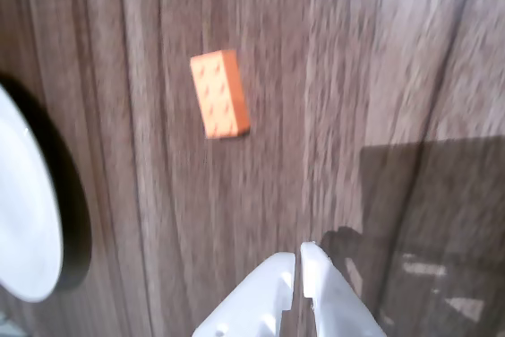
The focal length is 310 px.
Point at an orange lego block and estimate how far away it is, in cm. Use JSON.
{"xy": [213, 70], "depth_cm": 13.1}
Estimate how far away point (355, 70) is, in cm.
11.4
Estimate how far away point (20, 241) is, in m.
0.26
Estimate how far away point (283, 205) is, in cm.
14.3
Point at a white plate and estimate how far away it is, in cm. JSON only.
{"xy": [30, 225], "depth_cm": 25.1}
